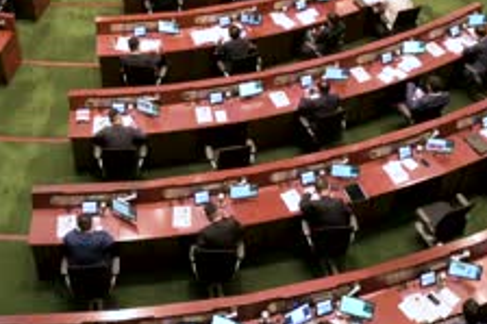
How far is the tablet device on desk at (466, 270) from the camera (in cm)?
719.5
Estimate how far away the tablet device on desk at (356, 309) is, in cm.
691.4
